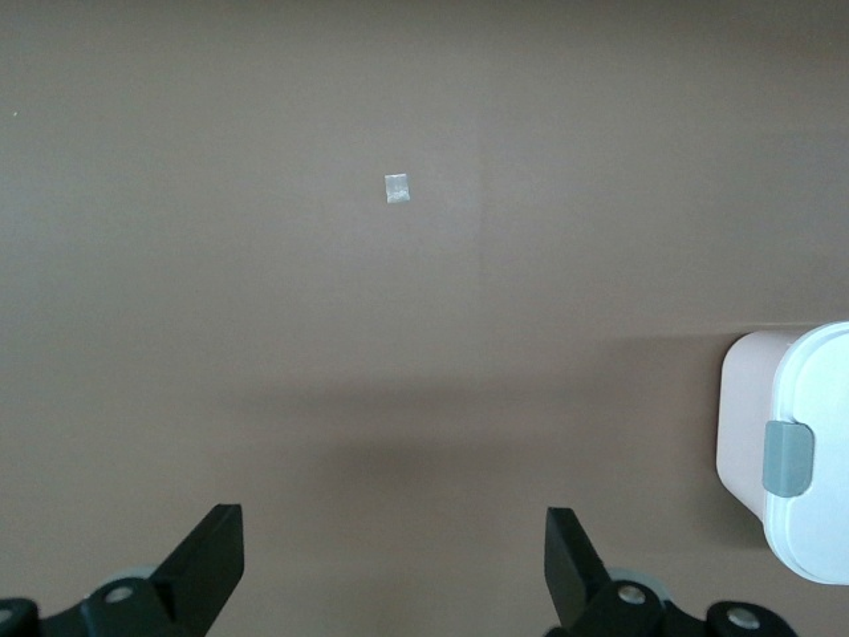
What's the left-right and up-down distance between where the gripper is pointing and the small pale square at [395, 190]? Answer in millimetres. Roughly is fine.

left 26, then up 173

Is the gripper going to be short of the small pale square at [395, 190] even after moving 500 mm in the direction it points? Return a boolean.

false

